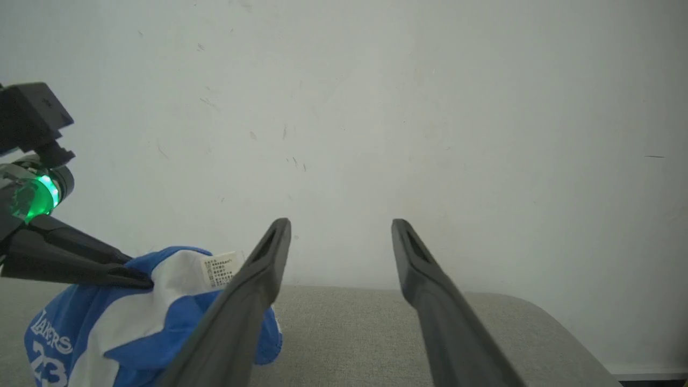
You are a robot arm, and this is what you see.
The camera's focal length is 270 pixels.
1. Estimate, in the real 3D scene, the distance from the spot at column 300, row 319 to the spot at column 173, row 239. Use inches. No need to be exact. Write numbers in words.
fifteen inches
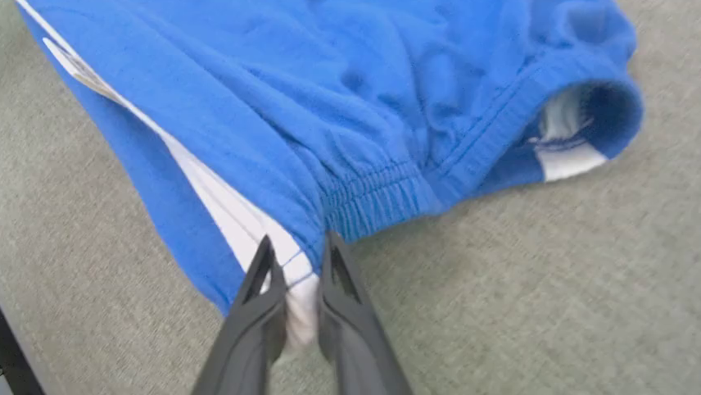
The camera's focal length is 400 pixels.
2. Estimate, in the real 3D scene, the distance from the spot at column 332, row 137 to the spot at column 126, row 341. Use inches. No need to be exact. Write numbers in words.
five inches
